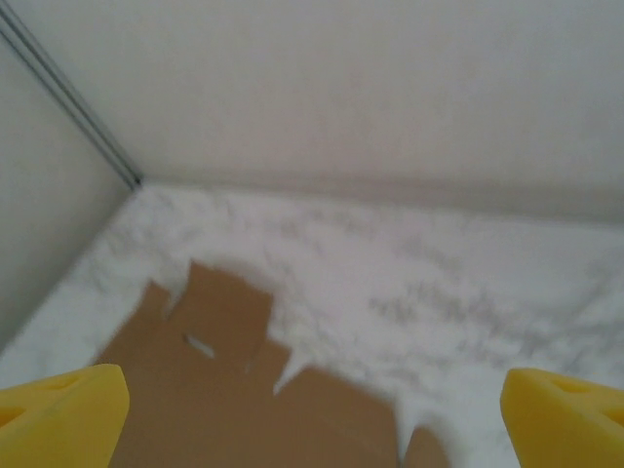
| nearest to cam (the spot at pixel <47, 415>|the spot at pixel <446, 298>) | the spot at pixel <47, 415> |
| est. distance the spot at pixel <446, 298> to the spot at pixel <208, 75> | 17.5 in |
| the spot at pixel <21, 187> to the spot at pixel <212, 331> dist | 17.9 in |
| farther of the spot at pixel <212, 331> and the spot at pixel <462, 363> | the spot at pixel <212, 331> |
